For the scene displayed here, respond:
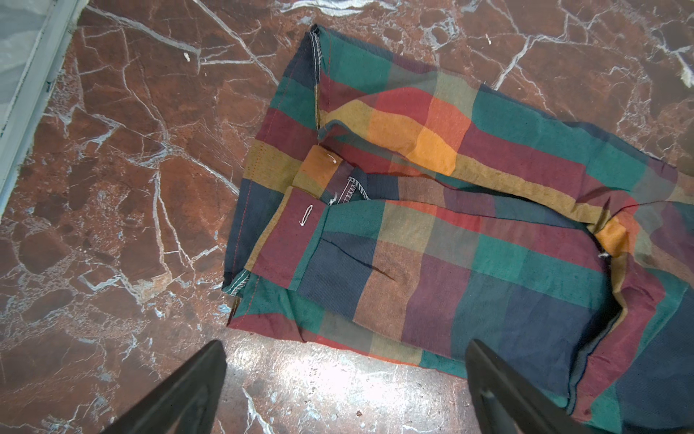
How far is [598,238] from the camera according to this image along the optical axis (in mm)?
255

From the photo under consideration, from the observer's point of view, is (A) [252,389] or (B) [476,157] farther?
(B) [476,157]

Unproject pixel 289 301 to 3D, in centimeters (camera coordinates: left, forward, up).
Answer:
(5.2, 22.3, -7.3)

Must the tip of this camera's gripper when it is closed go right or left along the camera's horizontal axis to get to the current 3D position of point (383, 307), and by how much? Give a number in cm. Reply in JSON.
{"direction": "right", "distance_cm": 3.7}

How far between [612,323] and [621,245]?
0.245 feet

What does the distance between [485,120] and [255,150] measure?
240 mm

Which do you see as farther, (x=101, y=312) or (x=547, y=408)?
(x=101, y=312)

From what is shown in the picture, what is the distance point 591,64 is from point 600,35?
0.038 metres

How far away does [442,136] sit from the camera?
24.2 cm

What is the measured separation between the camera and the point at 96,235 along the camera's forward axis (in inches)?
8.58

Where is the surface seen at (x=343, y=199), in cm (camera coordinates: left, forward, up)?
(0.2, 23.6, 1.5)

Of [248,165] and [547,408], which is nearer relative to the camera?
[547,408]

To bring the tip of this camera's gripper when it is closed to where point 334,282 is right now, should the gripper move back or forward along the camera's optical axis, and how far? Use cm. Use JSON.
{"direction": "forward", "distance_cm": 13.6}

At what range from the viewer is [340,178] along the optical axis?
0.786 feet

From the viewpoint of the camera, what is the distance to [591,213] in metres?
0.254

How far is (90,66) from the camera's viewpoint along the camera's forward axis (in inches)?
8.87

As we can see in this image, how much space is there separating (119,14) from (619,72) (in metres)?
0.560

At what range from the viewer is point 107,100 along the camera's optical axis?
22.5 cm

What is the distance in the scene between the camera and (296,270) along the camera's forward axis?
0.223m

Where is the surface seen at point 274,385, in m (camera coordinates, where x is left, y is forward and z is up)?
(0.067, 0.230, -0.150)

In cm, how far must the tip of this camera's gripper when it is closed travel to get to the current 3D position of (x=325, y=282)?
13.6

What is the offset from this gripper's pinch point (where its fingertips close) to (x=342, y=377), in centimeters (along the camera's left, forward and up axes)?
(0.3, 14.5, -9.7)

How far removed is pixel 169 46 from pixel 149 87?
42 millimetres

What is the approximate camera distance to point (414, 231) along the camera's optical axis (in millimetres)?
235

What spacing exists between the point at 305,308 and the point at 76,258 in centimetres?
20.7
